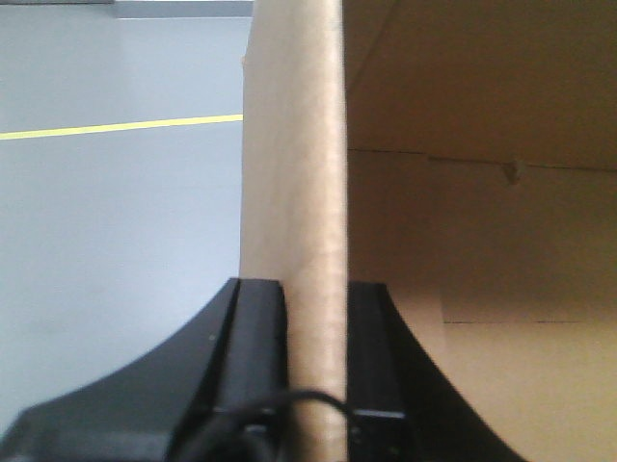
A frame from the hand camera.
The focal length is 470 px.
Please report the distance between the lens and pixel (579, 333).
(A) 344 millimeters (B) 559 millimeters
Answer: A
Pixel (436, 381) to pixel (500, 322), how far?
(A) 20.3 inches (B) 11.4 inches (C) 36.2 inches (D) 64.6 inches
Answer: B
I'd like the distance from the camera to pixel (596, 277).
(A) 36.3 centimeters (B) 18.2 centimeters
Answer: A
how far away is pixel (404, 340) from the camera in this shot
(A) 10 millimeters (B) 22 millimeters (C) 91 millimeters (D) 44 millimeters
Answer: C
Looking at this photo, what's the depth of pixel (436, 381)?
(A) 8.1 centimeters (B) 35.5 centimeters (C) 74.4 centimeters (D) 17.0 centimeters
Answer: A
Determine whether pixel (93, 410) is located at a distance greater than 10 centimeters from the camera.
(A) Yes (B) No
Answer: B
